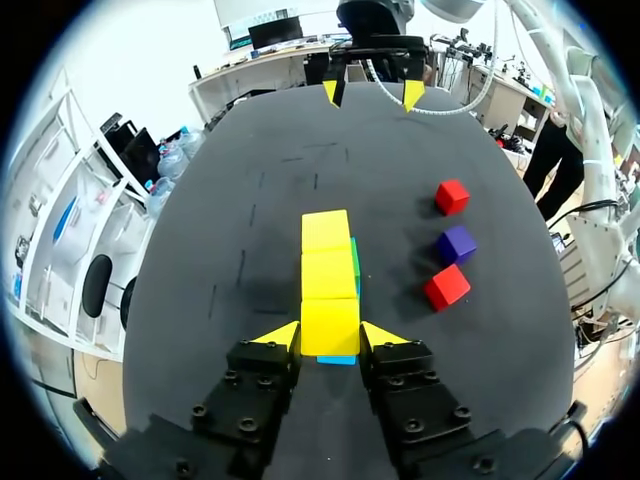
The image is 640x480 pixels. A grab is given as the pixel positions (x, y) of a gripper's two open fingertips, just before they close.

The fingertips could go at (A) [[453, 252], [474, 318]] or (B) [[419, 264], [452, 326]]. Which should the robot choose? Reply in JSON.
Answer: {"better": "B", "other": "slips"}

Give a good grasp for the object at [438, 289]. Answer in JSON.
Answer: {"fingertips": [[426, 262], [457, 321]]}

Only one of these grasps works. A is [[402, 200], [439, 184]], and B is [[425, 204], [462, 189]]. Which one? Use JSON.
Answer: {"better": "B", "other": "slips"}

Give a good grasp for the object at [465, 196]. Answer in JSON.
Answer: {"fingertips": [[423, 187], [461, 224]]}

